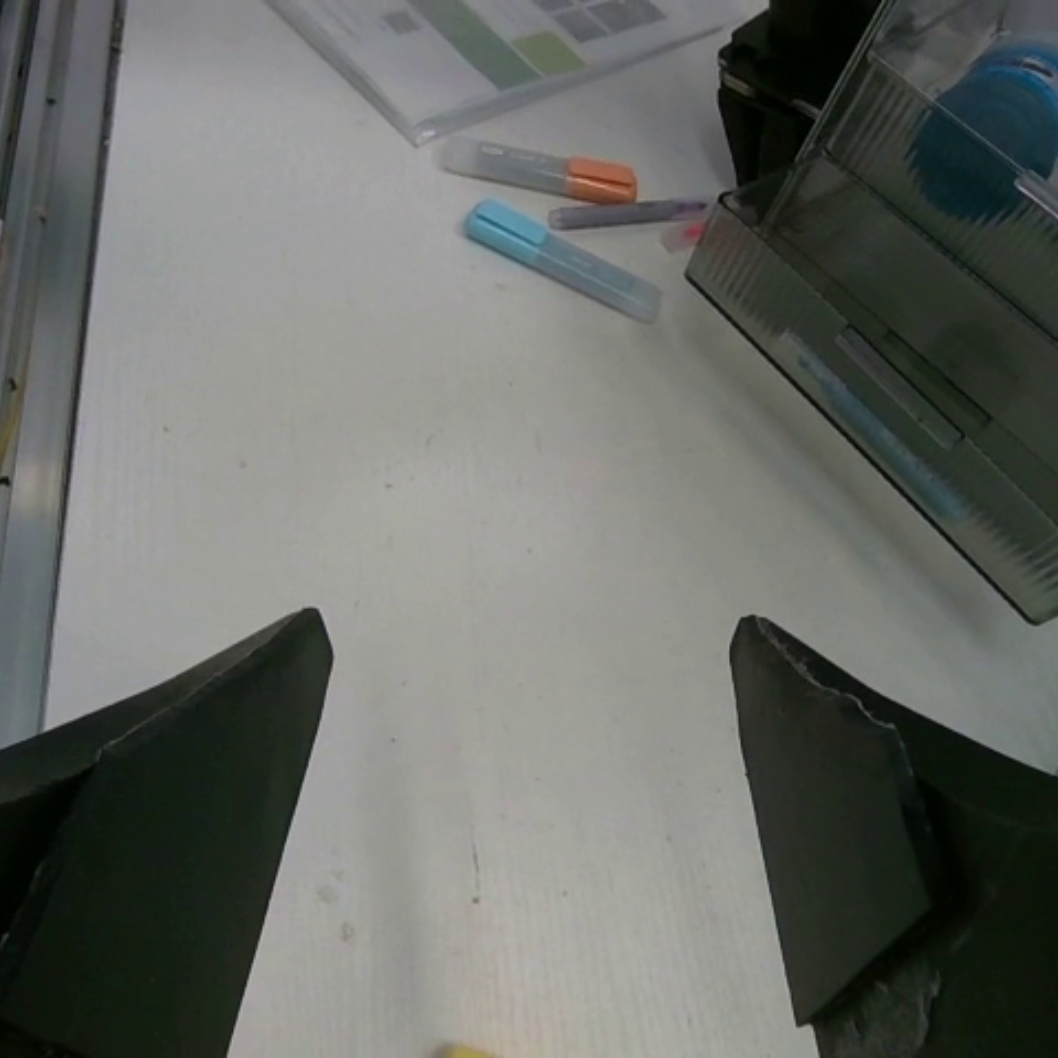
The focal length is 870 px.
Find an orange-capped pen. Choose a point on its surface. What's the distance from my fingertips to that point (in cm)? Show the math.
Where the fingertips would meet: at (528, 638), depth ≈ 14.9 cm
Orange-capped pen: at (580, 177), depth ≈ 51.5 cm
Ahead = object depth - fingertip depth = 51.5 - 14.9 = 36.6 cm
Right of the fingertips ≈ 1.6 cm
Down from the fingertips ≈ -23.5 cm
Distance = √(ahead² + right² + down²) = √(36.6² + 1.6² + (-23.5)²) = 43.5 cm
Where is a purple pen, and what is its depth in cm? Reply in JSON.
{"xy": [567, 219], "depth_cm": 50.9}
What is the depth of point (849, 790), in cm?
9.1
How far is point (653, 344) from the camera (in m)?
0.485
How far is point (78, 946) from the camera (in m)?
0.075
